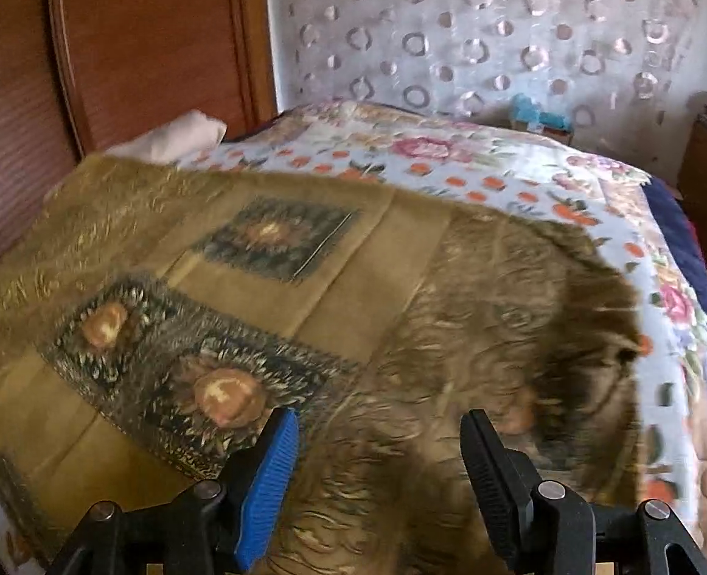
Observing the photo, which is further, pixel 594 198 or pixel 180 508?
pixel 594 198

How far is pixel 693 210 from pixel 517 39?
120.4cm

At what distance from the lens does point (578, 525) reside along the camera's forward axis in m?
0.055

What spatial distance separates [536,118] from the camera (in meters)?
1.553

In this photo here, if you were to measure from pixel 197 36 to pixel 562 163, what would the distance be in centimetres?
122.1

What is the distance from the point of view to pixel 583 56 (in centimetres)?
135.8

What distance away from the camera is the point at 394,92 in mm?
1907

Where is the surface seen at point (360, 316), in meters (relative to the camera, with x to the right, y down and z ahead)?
(0.004, 0.017, 0.220)

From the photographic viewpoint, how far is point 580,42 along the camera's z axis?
4.318 feet

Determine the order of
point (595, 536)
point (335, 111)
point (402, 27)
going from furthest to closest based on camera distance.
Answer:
1. point (402, 27)
2. point (335, 111)
3. point (595, 536)

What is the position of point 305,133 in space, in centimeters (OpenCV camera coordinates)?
(-16.9, -52.6, 121.4)

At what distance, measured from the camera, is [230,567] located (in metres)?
0.058

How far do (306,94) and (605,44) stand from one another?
67.20 inches

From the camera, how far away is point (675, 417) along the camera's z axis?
0.142 meters

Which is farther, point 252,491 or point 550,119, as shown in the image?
point 550,119

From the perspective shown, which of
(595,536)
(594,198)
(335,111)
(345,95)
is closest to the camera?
(595,536)

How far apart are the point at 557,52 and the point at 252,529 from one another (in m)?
2.089

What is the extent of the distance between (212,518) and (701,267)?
3.618 ft

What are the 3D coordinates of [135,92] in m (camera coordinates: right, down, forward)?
(-0.592, -0.537, 0.802)

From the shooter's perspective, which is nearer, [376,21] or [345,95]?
[376,21]

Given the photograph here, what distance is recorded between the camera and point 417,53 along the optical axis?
171.4 centimetres

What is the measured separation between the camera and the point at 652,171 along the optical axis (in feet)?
4.918

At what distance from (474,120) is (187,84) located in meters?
1.466
